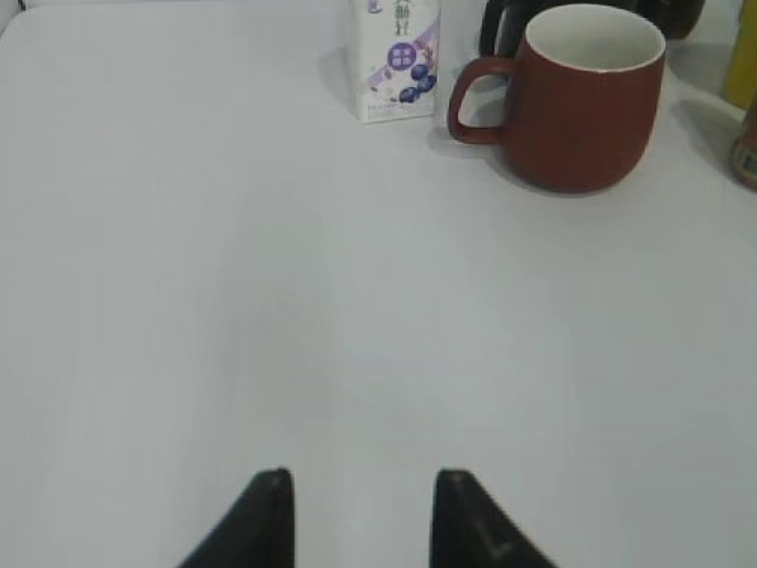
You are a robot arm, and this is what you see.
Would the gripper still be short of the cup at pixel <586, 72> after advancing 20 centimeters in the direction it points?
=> yes
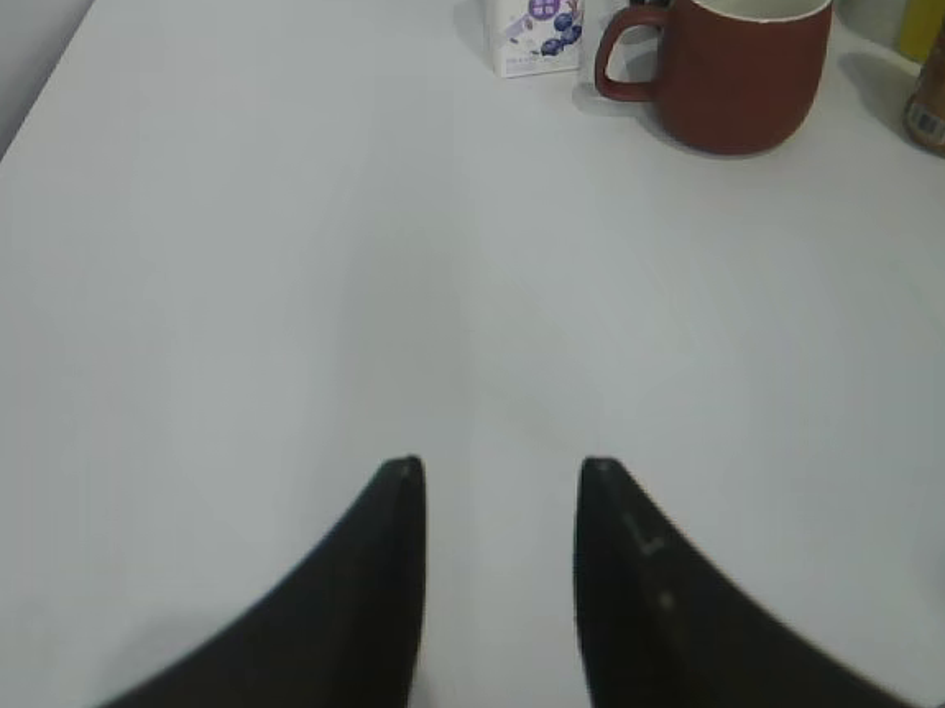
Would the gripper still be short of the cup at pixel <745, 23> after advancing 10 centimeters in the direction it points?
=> yes
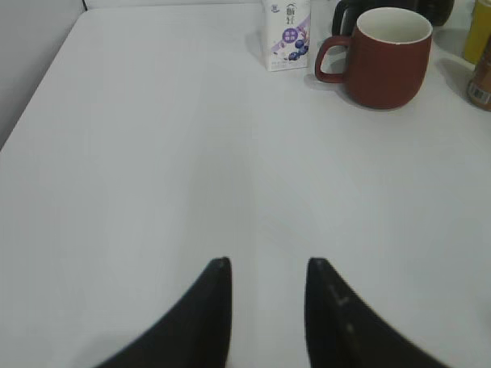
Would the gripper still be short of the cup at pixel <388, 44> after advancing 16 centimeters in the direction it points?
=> yes
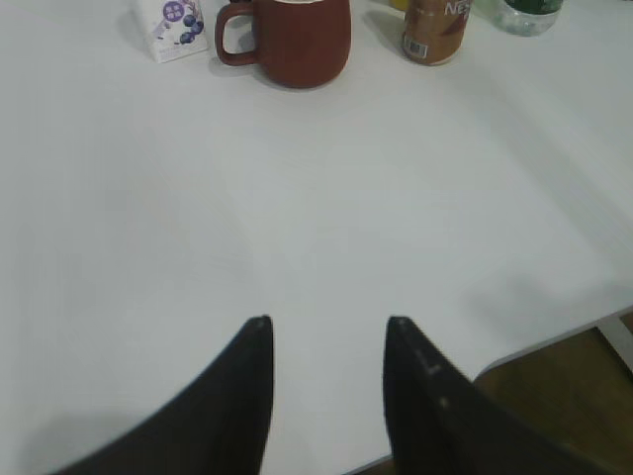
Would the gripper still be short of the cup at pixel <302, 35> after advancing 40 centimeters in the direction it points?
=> no
